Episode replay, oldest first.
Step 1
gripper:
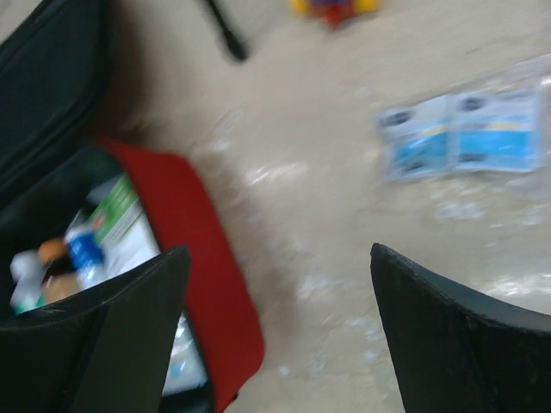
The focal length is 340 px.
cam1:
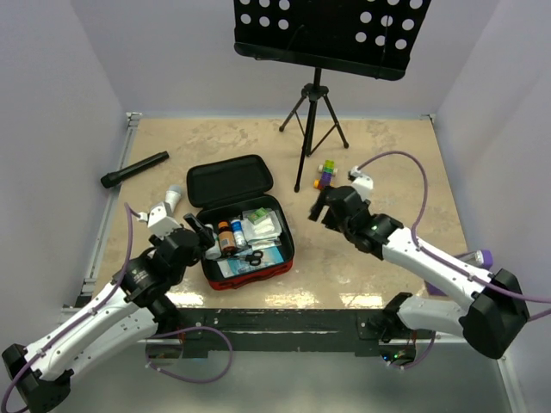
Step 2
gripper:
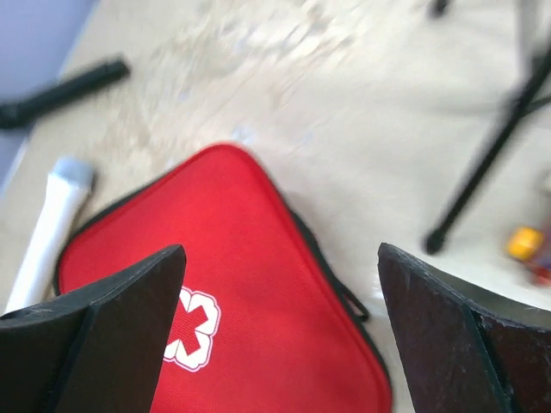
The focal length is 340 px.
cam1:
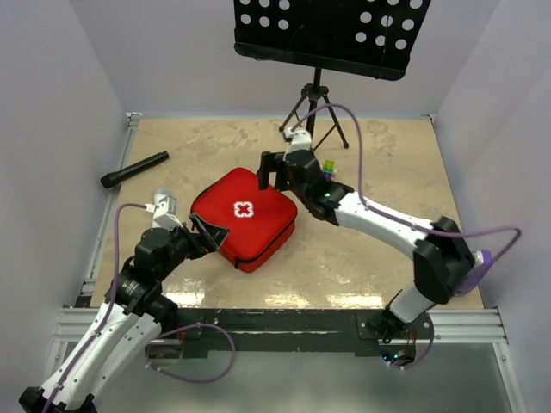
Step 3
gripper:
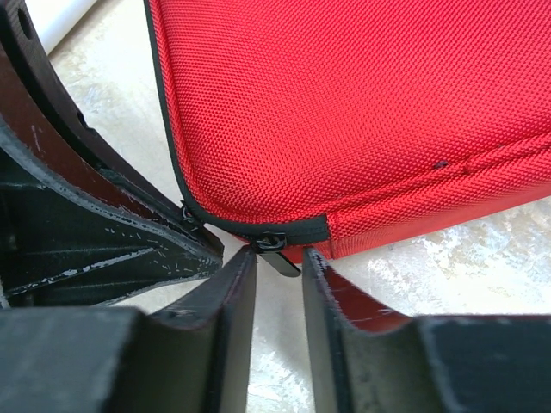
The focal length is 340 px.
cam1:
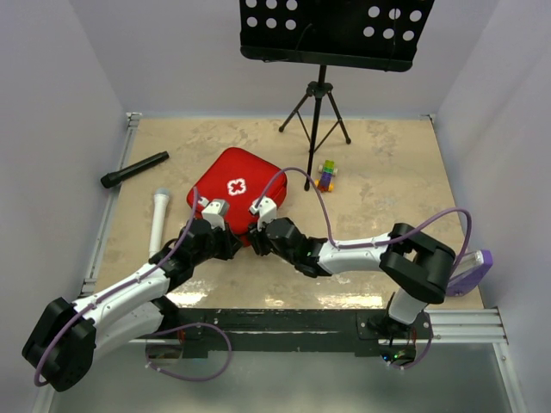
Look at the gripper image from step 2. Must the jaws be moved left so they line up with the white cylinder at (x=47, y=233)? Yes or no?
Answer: yes
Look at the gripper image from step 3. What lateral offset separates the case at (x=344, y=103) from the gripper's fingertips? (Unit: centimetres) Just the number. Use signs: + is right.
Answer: 2.6
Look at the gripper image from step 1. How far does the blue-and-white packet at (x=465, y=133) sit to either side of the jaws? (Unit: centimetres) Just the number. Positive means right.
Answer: 11.8
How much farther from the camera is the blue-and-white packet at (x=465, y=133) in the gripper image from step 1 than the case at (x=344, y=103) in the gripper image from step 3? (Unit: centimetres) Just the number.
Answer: 8.3
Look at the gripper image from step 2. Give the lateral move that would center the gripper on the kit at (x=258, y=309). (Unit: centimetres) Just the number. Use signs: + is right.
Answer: -1.5
